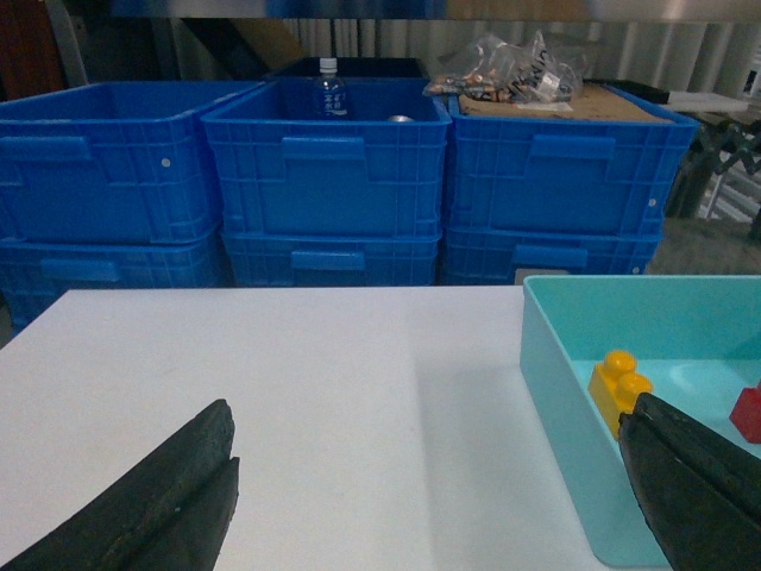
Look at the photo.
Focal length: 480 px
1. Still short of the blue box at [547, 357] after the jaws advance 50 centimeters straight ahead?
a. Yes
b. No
b
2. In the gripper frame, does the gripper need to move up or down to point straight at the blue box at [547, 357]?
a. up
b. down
b
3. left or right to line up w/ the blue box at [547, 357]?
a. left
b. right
b
